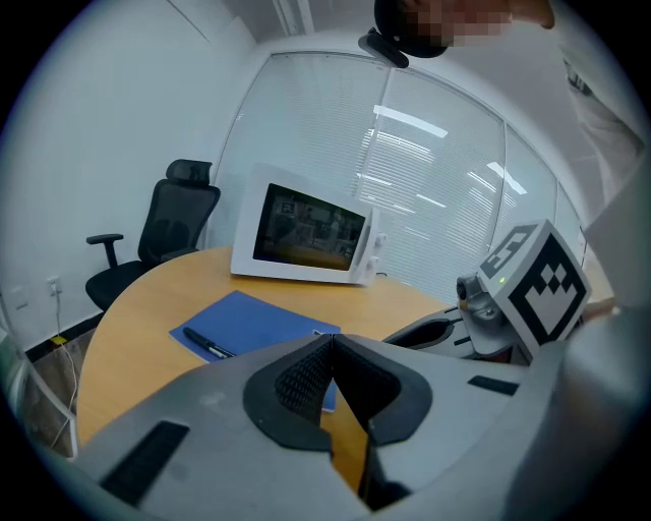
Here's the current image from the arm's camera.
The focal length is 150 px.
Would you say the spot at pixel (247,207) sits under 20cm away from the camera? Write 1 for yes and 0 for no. 0
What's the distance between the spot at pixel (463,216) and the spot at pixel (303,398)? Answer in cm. 130.5cm
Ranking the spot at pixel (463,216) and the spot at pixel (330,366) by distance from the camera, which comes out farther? the spot at pixel (463,216)
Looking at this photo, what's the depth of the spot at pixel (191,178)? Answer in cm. 76.2cm
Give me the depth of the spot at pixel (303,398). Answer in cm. 6.5cm
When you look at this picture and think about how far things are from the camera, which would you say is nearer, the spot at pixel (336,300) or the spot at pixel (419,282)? the spot at pixel (336,300)
